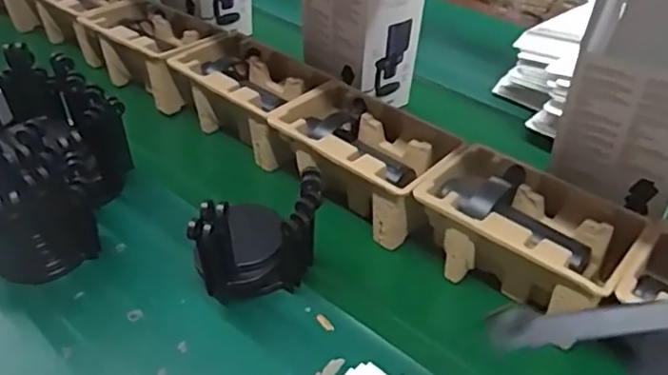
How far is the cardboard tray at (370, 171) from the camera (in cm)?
78.7
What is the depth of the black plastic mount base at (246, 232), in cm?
65.1
